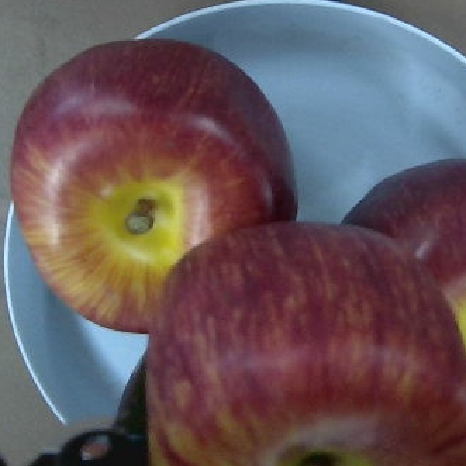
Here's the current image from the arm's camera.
What distance is the silver plate at pixel x=373, y=97 from the camera at in cm?
Answer: 21.0
Looking through the gripper camera, what's the vertical distance between the gripper's aim line and the silver plate at pixel x=373, y=97 in cm? Count up as positive.
Answer: 6.6
The silver plate at pixel x=373, y=97, left or right of the fingertips, and how much in cm? Count right as positive.
Answer: 3.0
